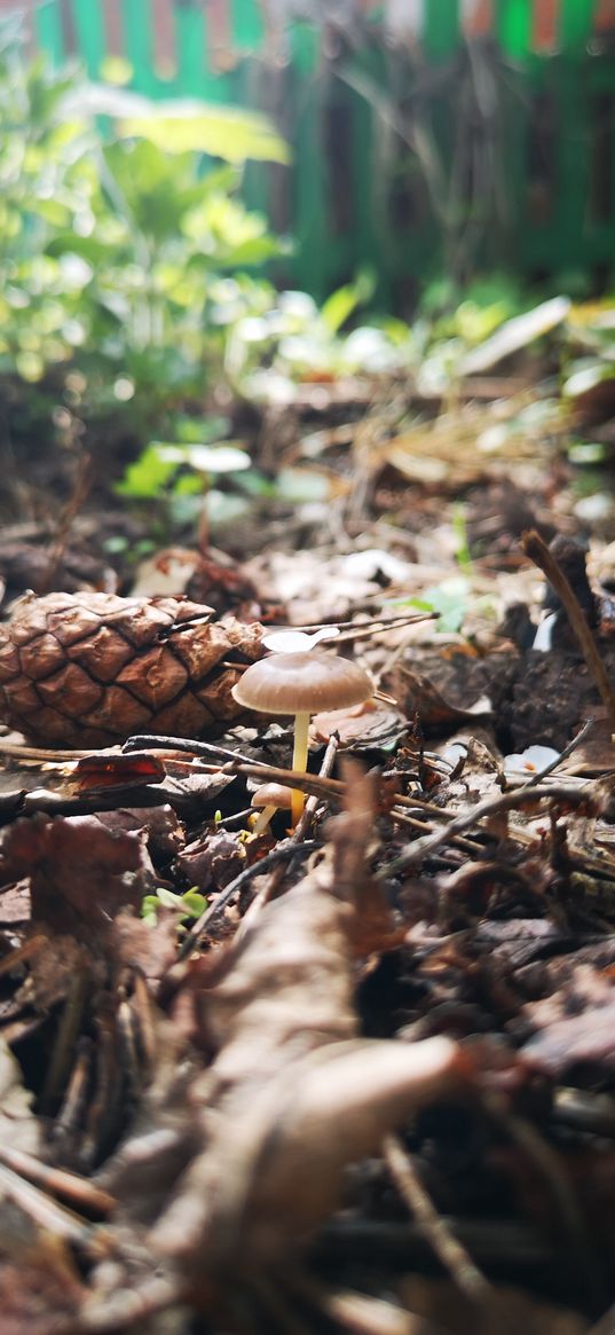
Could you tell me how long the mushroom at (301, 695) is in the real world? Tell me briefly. I'd guess 28 mm.
